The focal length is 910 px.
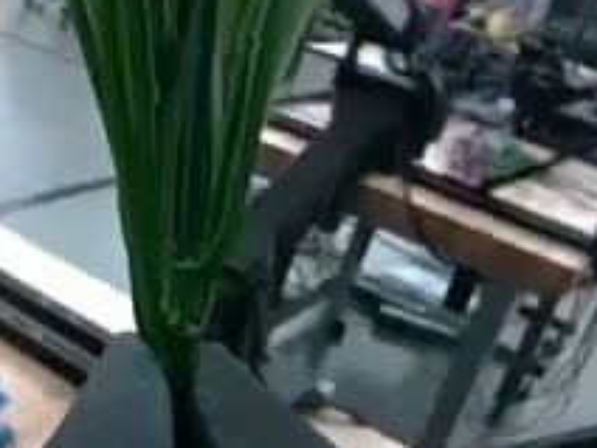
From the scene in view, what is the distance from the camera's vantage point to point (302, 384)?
84.5 cm

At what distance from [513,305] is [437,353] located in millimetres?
1135

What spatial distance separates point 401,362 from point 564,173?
0.782 meters

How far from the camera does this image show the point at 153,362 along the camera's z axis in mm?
98

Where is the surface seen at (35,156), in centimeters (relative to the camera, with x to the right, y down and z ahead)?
(-110.8, -28.7, 373.5)

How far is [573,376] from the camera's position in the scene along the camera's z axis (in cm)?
301.8

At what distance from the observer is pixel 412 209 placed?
5.572 ft

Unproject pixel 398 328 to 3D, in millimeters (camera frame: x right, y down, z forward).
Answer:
(274, 303, 2775)

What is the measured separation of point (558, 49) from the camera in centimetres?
266.4

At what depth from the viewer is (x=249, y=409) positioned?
86 millimetres

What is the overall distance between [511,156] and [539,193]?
21.8cm

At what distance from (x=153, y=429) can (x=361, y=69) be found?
792 millimetres

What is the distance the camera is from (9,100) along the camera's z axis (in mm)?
4327

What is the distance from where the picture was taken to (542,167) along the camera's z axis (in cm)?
215.6

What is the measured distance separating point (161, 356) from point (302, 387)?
758 mm

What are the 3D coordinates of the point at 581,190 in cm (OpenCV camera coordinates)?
(57.6, -7.0, 209.2)

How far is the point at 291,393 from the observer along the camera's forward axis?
81.9 centimetres

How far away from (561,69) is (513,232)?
1160 mm
